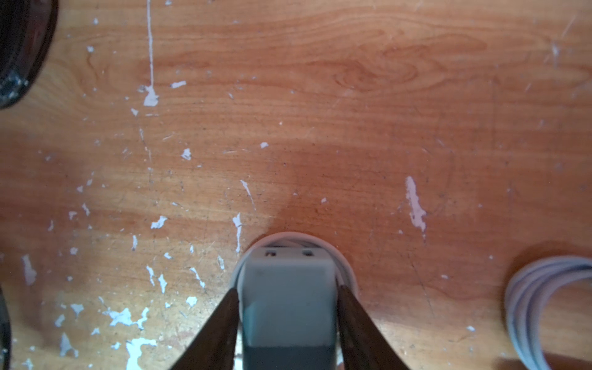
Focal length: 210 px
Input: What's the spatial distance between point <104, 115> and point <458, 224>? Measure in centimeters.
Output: 22.9 cm.
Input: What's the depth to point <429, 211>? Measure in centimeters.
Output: 11.4 cm.
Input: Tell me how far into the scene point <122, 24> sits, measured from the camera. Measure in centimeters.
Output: 14.2 cm.
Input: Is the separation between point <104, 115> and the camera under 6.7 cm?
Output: No.
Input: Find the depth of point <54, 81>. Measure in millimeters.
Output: 147 mm.
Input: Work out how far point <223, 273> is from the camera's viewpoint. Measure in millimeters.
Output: 127 mm.
